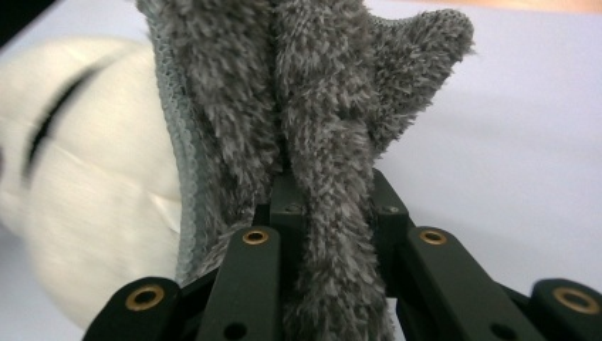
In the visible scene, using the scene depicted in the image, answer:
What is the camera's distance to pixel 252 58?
0.089 m

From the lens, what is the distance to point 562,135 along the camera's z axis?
0.639 feet

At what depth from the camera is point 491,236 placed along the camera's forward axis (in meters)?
0.176

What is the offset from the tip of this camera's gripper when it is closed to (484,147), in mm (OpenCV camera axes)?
(113, -22, 91)

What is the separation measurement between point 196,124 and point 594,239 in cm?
20.8

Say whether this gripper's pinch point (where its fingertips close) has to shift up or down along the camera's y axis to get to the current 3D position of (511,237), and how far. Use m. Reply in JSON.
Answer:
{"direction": "down", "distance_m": 0.032}

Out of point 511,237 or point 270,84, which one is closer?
point 270,84

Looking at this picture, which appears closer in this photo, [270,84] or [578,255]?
[270,84]

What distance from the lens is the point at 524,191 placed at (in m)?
0.184

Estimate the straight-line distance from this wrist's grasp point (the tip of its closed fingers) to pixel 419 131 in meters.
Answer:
0.135

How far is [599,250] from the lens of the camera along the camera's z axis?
16.1cm

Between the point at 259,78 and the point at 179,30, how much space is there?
0.025 meters

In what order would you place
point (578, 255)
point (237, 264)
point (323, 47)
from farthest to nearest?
point (578, 255) > point (323, 47) > point (237, 264)

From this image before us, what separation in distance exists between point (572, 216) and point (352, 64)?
0.171m

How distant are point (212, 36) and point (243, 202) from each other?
4.9 cm

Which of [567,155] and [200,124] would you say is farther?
[567,155]

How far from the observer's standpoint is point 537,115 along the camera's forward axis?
0.673 feet

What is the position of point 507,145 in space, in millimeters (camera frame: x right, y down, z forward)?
(135, -16, 200)

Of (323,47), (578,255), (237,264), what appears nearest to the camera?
(237,264)

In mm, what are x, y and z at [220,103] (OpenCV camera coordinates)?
(-23, -19, 89)

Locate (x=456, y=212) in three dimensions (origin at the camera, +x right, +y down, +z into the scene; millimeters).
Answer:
(95, 26, 187)

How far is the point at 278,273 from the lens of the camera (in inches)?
2.38

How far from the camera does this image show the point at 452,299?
53mm

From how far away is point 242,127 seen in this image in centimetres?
9.1

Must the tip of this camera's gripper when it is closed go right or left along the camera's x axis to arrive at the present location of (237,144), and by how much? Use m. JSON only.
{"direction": "left", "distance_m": 0.027}

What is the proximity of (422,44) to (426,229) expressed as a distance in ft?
0.187

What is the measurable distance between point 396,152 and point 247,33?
0.154m
